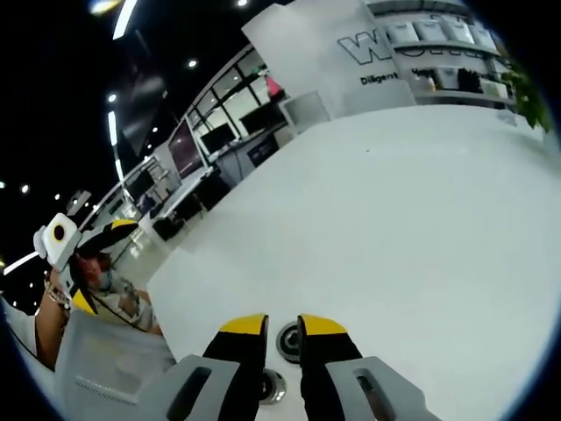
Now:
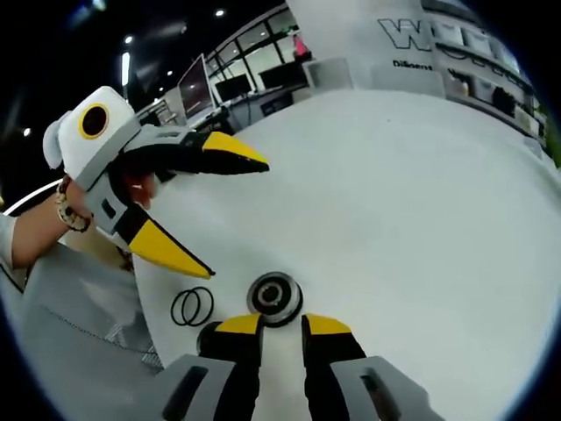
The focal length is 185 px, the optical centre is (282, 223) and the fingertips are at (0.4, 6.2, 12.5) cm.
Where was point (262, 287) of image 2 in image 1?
[287, 334]
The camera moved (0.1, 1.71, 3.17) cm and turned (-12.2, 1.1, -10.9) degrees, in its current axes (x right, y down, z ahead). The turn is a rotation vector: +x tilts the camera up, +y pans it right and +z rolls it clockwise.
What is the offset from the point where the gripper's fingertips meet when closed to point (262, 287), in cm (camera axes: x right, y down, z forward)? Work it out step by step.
Same point in image 1: (287, 334)
Lens distortion: too large to triangulate
Estimated depth: about 13.6 cm
Right of the camera: about -1.5 cm
Down from the camera: about 4.9 cm
From the fingertips = (right, down, depth) - fingertips = (-1.5, 4.9, 13.6) - (0.4, 6.2, 12.5) = (-1.9, -1.3, 1.1) cm
Between the fingers? maybe
